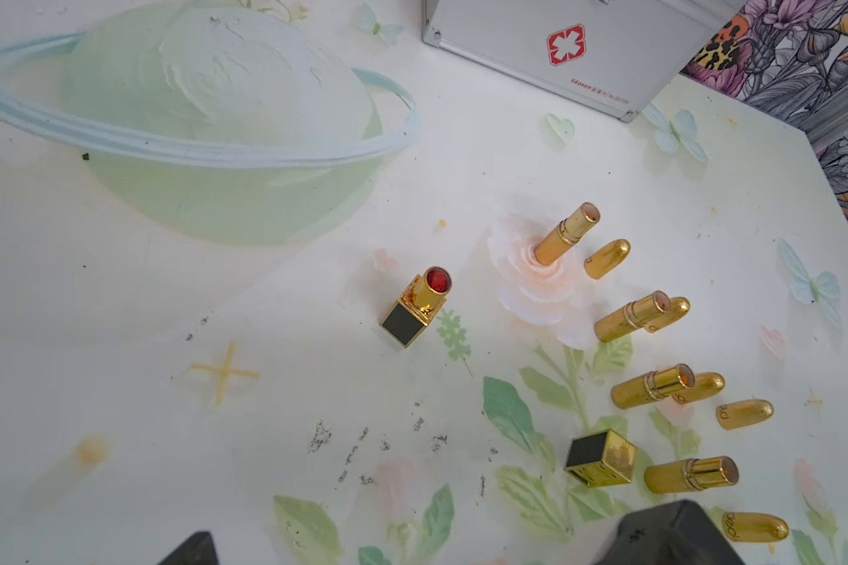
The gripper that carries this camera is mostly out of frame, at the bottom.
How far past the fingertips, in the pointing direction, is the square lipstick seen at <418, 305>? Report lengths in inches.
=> The square lipstick seen at <418, 305>: 6.5 in.
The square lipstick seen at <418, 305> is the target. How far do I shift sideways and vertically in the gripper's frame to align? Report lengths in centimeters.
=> Go 1.2 cm to the left and 2.5 cm down.
